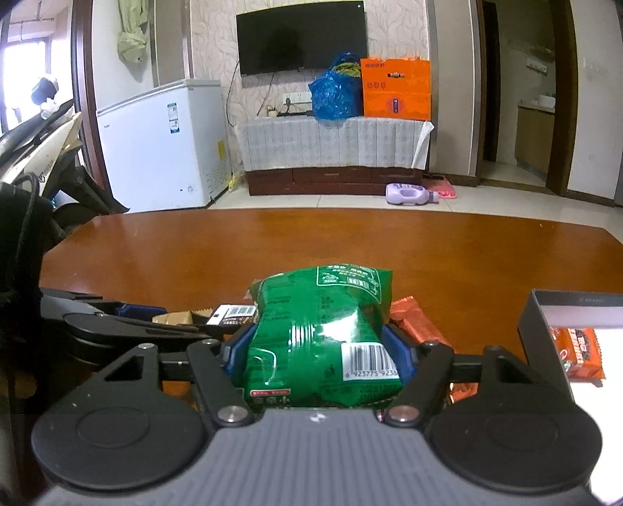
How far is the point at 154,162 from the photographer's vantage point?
1664 mm

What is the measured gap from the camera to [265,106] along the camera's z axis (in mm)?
2024

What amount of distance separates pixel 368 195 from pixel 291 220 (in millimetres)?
1504

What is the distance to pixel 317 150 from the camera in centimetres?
174.9

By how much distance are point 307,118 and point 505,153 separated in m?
2.751

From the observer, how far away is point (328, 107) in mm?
1579

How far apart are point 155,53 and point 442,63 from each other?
7.664ft

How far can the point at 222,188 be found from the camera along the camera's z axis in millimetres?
2080

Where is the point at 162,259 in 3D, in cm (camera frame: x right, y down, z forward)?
(-20.9, 0.1, 36.0)

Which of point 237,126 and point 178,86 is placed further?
point 237,126

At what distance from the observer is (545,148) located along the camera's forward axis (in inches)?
85.77

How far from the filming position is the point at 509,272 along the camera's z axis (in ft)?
0.994

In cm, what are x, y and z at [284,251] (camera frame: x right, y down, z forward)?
(-4.1, -0.8, 37.3)

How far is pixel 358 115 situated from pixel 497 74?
2.359 m

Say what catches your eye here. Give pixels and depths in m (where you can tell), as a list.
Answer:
- puffy green bag [322, 331]
- orange wrapper [416, 323]: 0.234 m
- orange pack [580, 352]
- grey box [561, 307]: 0.206 m

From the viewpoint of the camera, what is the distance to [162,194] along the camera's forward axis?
5.878ft

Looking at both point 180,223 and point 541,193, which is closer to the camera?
point 180,223

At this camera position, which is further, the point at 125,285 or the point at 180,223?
the point at 180,223
